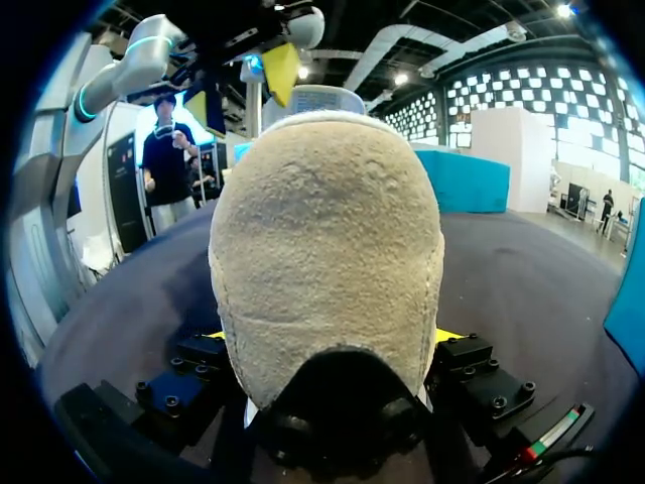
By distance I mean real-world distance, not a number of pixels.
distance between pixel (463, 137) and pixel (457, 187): 224.8in
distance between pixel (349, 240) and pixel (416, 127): 282.1in
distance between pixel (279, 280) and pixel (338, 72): 258.7in
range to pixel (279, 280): 2.0in
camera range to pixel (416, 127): 219.8in
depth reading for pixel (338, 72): 174.0in
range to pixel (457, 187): 16.2in
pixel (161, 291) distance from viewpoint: 6.9in
